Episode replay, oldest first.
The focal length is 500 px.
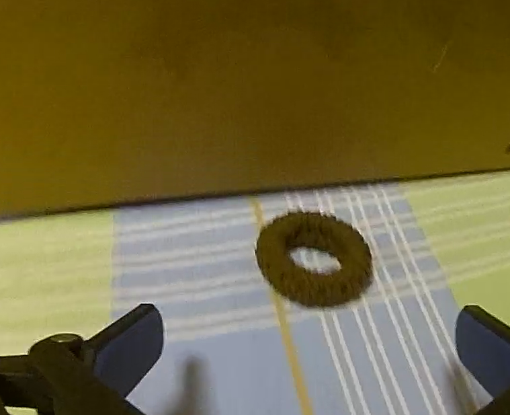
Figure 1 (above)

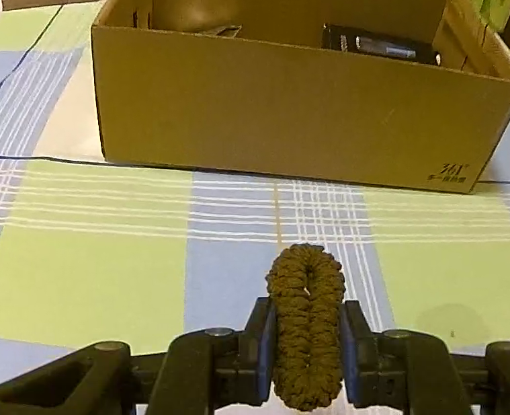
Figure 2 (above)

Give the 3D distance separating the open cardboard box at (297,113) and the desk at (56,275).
Somewhere around 21.6 cm.
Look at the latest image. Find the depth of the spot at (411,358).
The spot at (411,358) sits about 9.2 cm away.
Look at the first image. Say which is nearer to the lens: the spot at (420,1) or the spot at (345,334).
The spot at (420,1) is the nearer one.
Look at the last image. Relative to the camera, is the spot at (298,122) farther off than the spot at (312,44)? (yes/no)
No
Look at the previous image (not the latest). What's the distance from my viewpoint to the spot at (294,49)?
Roughly 18.1 cm from the viewpoint.
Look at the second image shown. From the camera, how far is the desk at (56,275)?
I'd estimate 33.8 cm.
